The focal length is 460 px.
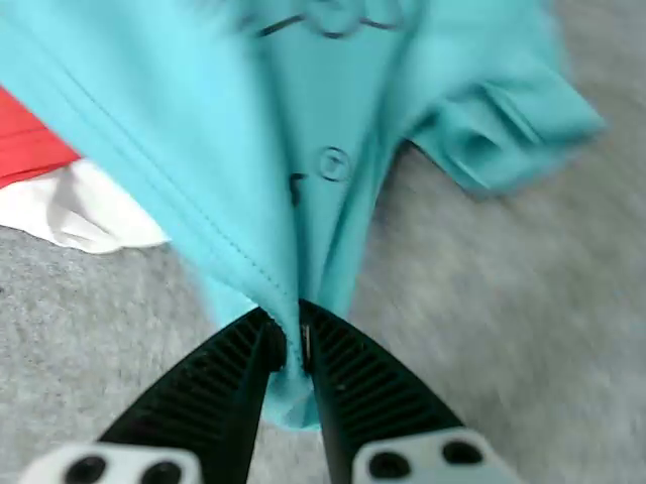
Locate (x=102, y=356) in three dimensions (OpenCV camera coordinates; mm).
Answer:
(-117, 67, 258)

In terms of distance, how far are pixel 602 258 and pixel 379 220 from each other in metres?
0.122

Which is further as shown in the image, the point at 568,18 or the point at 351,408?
the point at 568,18

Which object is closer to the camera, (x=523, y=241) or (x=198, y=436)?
(x=198, y=436)

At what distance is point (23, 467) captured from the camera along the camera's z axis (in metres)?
0.273

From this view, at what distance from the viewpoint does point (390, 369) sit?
0.099 metres

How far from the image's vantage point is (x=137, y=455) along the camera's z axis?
0.074 metres

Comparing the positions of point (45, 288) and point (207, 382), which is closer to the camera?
point (207, 382)

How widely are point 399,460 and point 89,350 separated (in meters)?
0.231

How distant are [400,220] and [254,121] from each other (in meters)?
0.113

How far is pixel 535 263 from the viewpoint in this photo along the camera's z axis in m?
0.248

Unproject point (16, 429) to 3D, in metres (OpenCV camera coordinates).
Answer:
(-0.171, 0.112, 0.267)

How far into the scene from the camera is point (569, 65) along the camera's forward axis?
225mm

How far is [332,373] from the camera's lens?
0.101 meters

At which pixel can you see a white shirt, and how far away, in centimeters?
[70,206], 23.1 centimeters

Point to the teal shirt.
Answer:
(303, 183)

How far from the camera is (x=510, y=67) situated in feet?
0.662

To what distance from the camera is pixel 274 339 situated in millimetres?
121

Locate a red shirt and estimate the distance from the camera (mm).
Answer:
(31, 152), 214 mm

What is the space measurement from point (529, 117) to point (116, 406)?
0.264m
